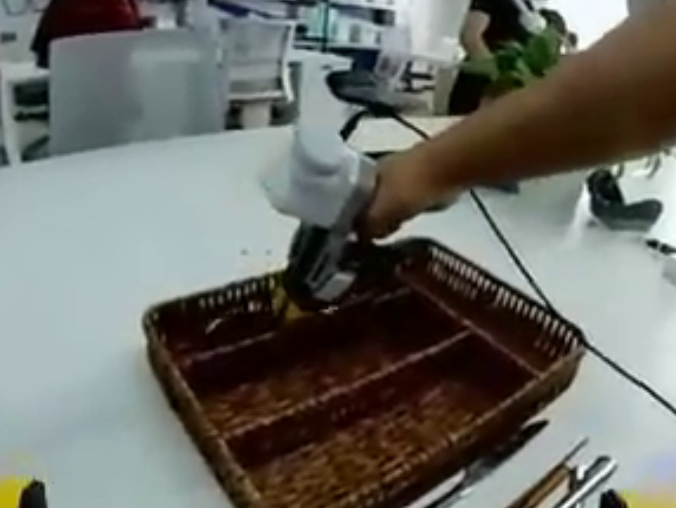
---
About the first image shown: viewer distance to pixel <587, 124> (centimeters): 28.4
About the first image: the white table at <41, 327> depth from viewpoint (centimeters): 44.8
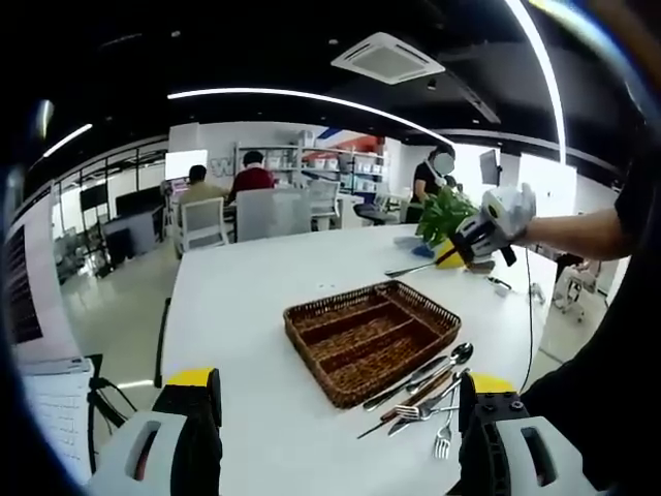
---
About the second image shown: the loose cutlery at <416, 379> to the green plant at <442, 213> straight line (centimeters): 69.4
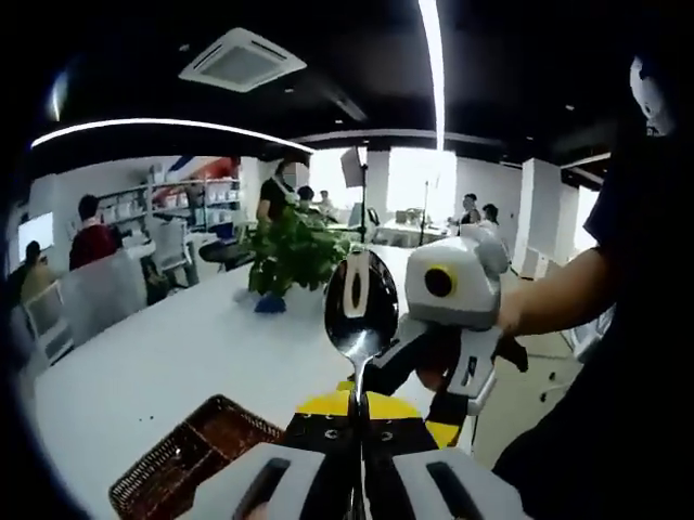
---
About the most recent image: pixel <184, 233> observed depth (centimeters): 215.7
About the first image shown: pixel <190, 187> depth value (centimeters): 82.2
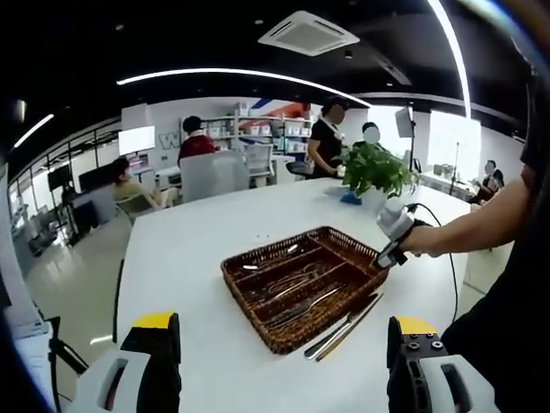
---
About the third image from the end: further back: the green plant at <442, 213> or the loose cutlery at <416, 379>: green plant
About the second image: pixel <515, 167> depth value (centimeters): 346.8
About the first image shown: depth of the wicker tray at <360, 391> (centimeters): 37.6
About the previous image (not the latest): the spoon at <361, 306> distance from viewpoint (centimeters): 13.6
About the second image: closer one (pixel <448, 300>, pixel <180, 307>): pixel <180, 307>
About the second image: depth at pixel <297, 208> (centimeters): 131.0
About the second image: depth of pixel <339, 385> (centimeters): 34.2
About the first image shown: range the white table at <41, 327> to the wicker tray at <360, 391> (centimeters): 33.3
